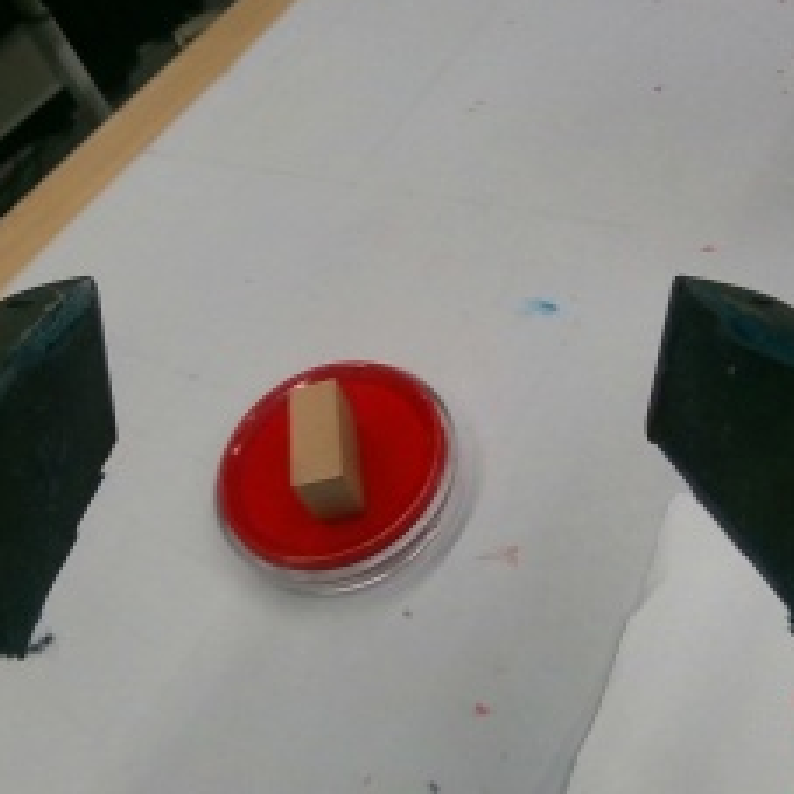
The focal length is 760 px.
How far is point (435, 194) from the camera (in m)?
0.330
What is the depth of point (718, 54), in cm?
32.6
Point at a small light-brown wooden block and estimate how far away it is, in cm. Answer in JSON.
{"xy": [323, 435], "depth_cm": 21.8}
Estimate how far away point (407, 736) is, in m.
0.196
